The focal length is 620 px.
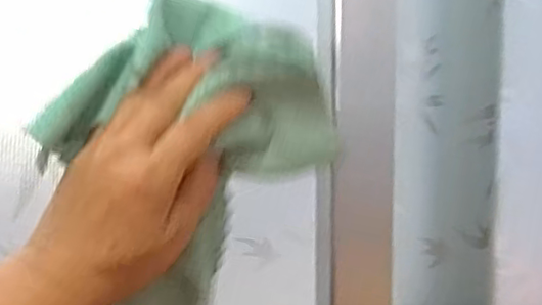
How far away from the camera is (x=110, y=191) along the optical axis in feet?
1.146

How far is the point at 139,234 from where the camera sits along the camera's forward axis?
1.135 feet

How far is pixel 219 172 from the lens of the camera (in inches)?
15.67

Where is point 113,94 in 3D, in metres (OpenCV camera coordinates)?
(-0.090, -0.035, 0.390)

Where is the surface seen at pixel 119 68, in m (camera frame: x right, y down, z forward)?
(-0.088, -0.051, 0.394)

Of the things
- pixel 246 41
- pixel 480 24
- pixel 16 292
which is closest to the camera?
pixel 16 292

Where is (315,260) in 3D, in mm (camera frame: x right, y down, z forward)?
(34, 77, 456)

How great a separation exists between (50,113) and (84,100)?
0.066 feet

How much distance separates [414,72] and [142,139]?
19.3 cm

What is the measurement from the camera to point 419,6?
432mm

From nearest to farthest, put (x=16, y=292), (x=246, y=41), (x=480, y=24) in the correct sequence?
(x=16, y=292) < (x=246, y=41) < (x=480, y=24)

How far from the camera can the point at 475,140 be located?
0.462 metres

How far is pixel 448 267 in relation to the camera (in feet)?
1.527

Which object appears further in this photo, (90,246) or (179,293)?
(179,293)

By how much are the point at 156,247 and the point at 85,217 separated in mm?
39

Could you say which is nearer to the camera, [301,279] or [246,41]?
[246,41]

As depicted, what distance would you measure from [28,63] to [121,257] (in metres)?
0.209

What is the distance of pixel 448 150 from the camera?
0.454 meters

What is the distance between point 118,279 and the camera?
350 mm

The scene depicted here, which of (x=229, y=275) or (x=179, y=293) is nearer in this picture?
(x=179, y=293)

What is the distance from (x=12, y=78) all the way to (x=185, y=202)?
0.628 ft

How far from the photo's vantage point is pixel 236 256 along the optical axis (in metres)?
0.455

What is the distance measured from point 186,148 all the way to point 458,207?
0.718ft
